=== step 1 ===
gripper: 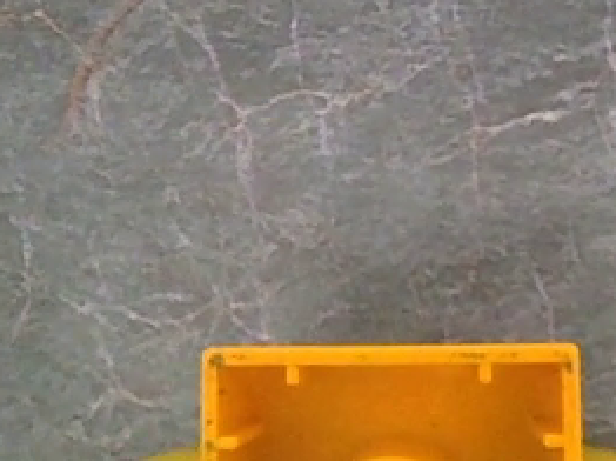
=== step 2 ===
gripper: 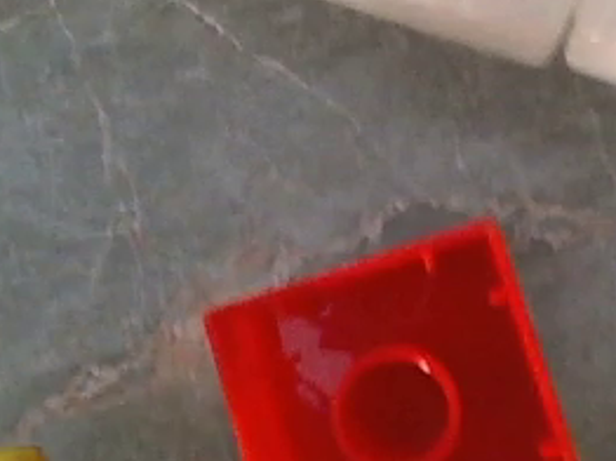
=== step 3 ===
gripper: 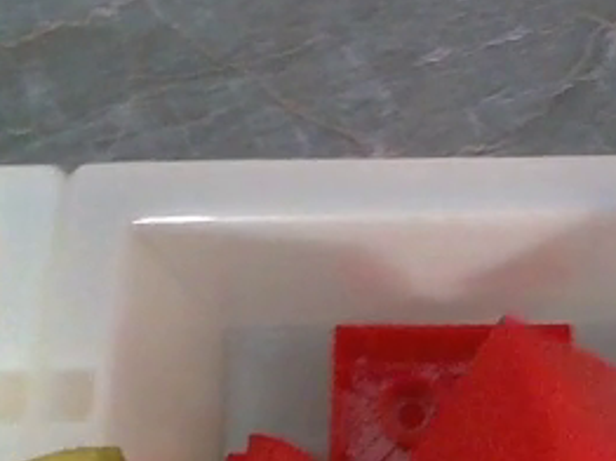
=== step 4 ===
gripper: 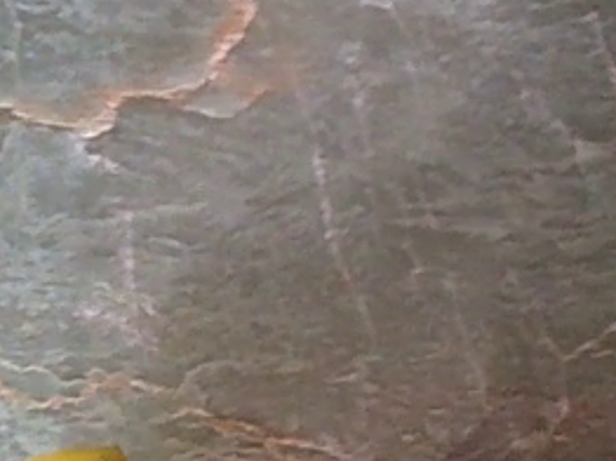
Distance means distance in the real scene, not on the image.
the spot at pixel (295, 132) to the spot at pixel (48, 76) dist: 2.9 cm.
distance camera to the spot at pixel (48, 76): 10.3 cm.
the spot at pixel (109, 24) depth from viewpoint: 10.0 cm.
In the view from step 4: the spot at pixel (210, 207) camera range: 10.0 cm.
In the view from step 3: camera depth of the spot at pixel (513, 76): 22.7 cm.
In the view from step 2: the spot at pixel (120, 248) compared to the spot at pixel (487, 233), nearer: The spot at pixel (487, 233).
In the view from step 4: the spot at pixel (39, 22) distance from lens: 10.2 cm.
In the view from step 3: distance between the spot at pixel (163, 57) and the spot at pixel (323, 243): 11.5 cm.
